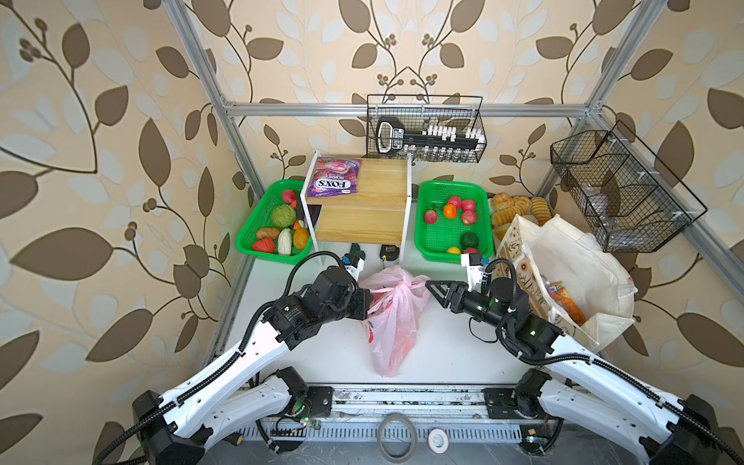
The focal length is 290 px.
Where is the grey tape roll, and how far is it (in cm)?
(402, 415), 74.5 cm
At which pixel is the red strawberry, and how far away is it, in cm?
(262, 245), 99.7 cm
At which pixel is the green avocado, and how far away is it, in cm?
(467, 240), 102.8 cm
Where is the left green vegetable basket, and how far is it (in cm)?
(278, 230), 106.7 cm
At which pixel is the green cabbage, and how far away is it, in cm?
(283, 215), 105.8 cm
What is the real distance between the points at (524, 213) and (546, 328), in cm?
67.0
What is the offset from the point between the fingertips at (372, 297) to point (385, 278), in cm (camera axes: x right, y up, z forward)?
3.2, 4.4, 4.2
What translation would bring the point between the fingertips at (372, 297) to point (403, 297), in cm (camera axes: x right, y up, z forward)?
7.5, 1.2, -4.2
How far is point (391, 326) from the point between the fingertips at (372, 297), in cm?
8.7
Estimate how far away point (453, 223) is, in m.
1.146
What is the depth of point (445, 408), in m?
0.745
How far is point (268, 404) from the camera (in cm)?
58.5
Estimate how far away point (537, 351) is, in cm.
53.7
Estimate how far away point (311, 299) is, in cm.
54.6
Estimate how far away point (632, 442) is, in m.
0.474
